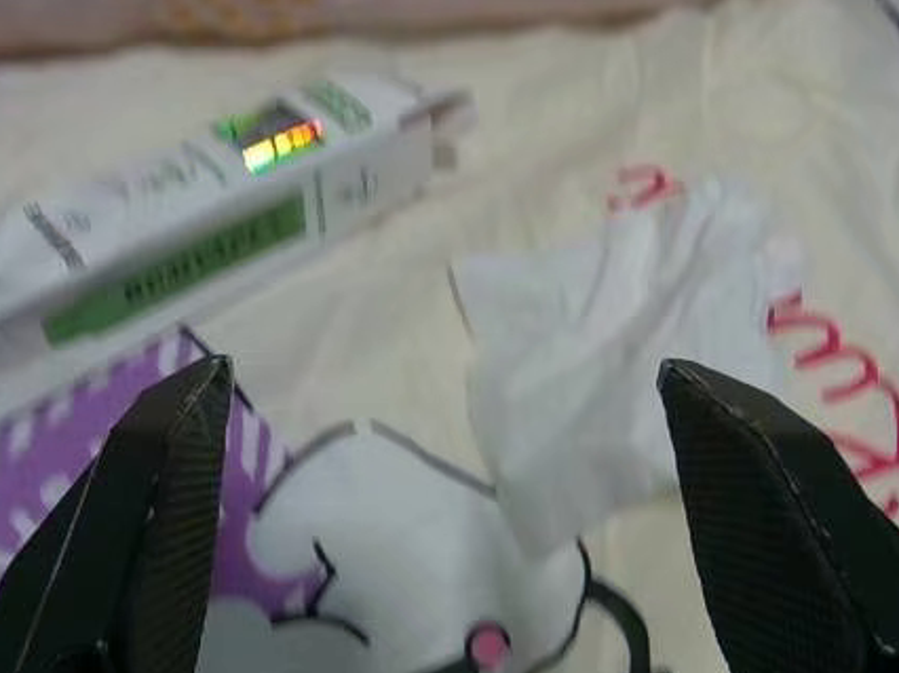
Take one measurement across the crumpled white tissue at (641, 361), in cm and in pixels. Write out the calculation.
True span ~ 8.2 cm
Opposite edges: (469, 418), (764, 322)
Apparent span = sqrt((764 - 469)**2 + (418 - 322)**2) = 310 px
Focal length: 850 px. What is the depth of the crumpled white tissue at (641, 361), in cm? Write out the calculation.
Depth = focal length * true span / apparent span = 850 * 8.2 / 310 = 22.5 cm
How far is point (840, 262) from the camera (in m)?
0.290
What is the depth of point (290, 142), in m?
0.232
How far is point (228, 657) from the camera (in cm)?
19.8
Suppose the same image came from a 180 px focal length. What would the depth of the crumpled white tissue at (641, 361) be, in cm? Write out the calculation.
Depth = focal length * true span / apparent span = 180 * 8.2 / 310 = 4.8 cm
